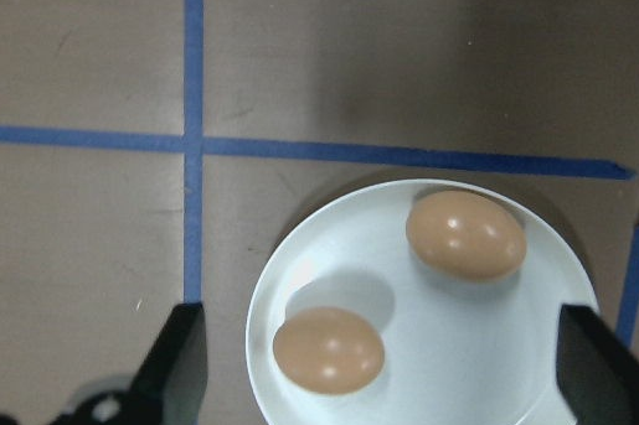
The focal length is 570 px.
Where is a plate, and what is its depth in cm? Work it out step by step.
Position in the image: (454, 363)
Edge pixels: (250, 304), (597, 304)
Span in the image = 597 - 250 = 347 px
True span ≈ 17.5 cm
Depth = focal length * true span / span in the image = 570 * 17.5 / 347 = 28.7 cm
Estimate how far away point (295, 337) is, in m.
0.288
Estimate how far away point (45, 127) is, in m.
0.305
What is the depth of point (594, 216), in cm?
29.5
